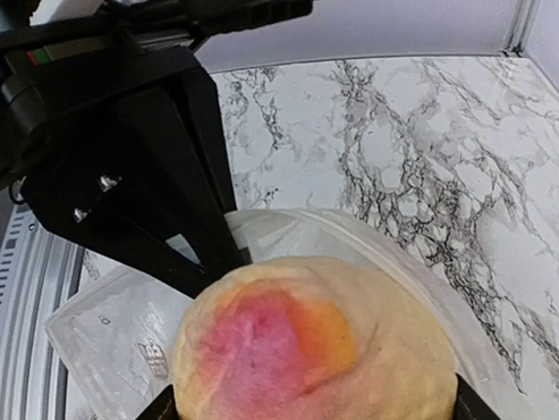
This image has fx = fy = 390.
The estimated depth of point (98, 50) from the camera is 9cm.
Comparing point (158, 5) with point (340, 48), the object at greater depth is point (340, 48).
Along the camera's viewing axis, point (540, 332) is 31cm out.
In camera coordinates, point (441, 384) has a depth of 7cm.
Looking through the camera, point (54, 101) is about 7cm away.
